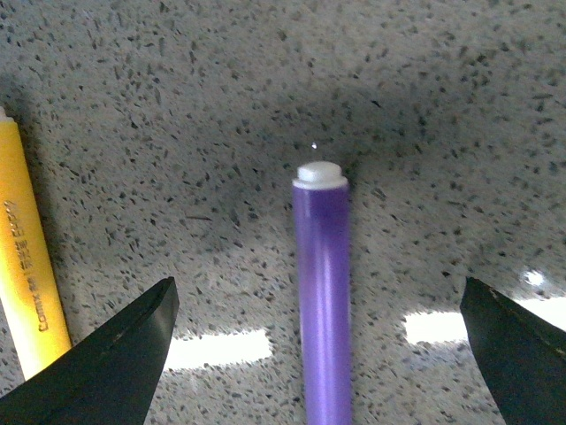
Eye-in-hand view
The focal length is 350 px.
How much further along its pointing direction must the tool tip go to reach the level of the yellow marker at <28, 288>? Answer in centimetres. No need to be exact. Depth-wise, along the approach, the yellow marker at <28, 288> lies in front of the fingers by 1 cm.
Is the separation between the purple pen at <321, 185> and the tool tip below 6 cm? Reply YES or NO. YES
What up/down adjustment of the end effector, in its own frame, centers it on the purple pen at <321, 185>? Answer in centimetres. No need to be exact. The gripper's vertical error to the purple pen at <321, 185>, expressed in its own frame, is 3 cm up.
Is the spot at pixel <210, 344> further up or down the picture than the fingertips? In the picture, the spot at pixel <210, 344> appears further down.
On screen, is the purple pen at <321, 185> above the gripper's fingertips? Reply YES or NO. YES.
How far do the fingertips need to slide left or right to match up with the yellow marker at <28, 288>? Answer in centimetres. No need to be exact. With respect to the gripper tips, the lateral displacement of the yellow marker at <28, 288> is 9 cm to the left.
